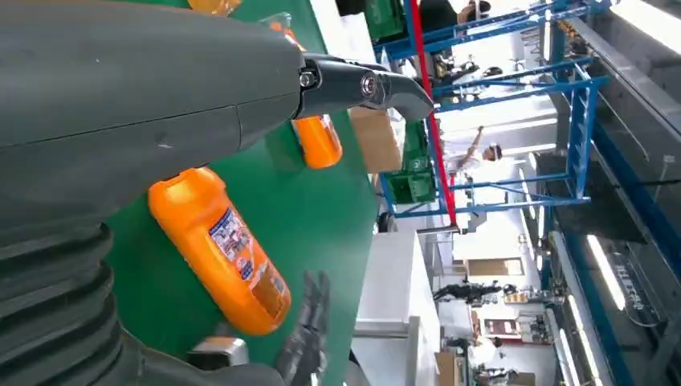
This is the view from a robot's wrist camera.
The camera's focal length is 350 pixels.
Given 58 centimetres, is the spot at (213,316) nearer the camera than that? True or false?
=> True
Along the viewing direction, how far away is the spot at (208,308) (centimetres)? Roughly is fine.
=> About 43 centimetres
